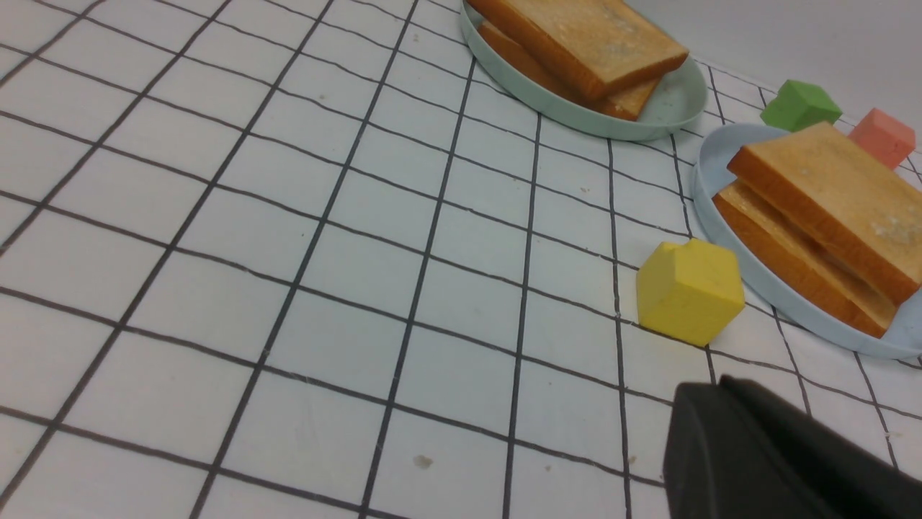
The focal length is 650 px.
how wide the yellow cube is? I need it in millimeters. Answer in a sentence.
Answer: It measures about 52 mm.
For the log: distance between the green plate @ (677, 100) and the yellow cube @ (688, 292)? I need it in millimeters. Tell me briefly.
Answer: About 234 mm apart.
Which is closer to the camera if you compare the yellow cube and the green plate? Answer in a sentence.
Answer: That's the yellow cube.
